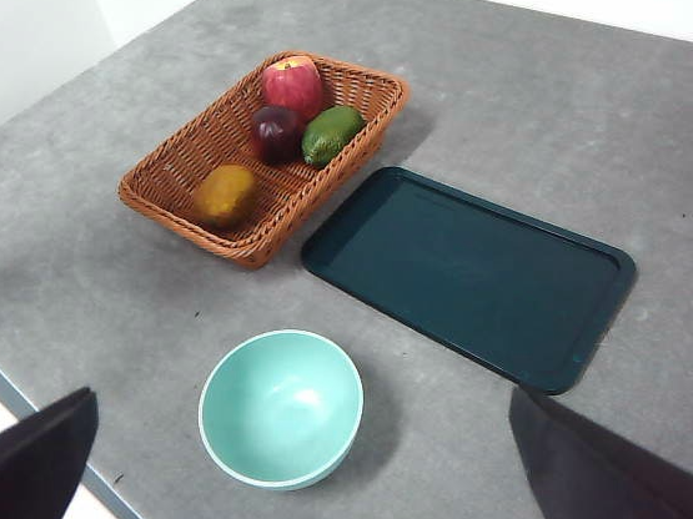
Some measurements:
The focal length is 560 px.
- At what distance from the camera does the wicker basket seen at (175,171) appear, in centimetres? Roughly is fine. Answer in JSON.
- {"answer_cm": 61}
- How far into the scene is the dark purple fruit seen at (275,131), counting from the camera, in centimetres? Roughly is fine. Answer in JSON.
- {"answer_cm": 59}
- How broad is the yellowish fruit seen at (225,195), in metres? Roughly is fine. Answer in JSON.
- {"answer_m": 0.06}
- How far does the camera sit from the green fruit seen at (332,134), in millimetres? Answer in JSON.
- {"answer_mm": 576}
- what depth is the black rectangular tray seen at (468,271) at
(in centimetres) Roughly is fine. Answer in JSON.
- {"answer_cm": 51}
